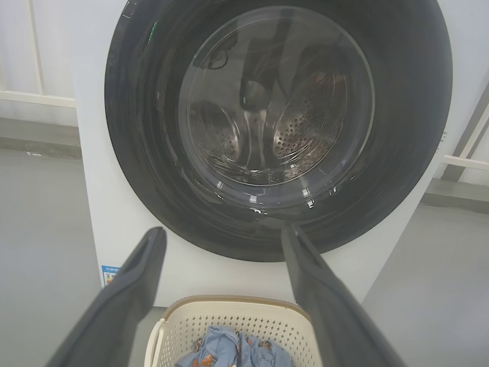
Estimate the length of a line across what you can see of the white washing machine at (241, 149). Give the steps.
Physical size ≈ 54.8 cm
Opposite edges: (82, 149), (448, 149)
Apparent size = 448 − 82 = 366 px
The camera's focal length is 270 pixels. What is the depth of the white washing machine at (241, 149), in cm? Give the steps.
Depth = focal length × physical size / apparent size = 270 × 54.8 / 366 = 40.4 cm
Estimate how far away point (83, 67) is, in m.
0.337
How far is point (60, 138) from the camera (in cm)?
108.4
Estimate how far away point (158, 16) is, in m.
0.296
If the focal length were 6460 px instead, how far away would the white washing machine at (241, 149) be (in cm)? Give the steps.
Depth = focal length × physical size / apparent size = 6460 × 54.8 / 366 = 967.2 cm
